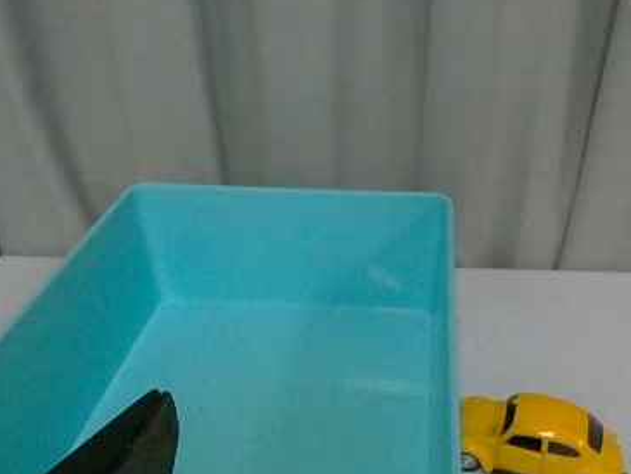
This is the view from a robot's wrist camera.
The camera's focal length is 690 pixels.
Distance between the spot at <590, 267> and the spot at <611, 217> please
Answer in cm. Just the number.

5.6

Work out how far the spot at <602, 132> is from the camera's viewpoint. Answer in cm. Just the number.

50.0

Which one is closer to the lens, the spot at <490, 422> or the spot at <452, 78>, in this image?

spot at <490, 422>

Tell me the distance between the camera and the spot at <486, 224>. Answer in cm. Just the number.

56.7

How distant is the spot at <486, 224> from the spot at <490, 422>? Answer in cm. Just the number.

21.1

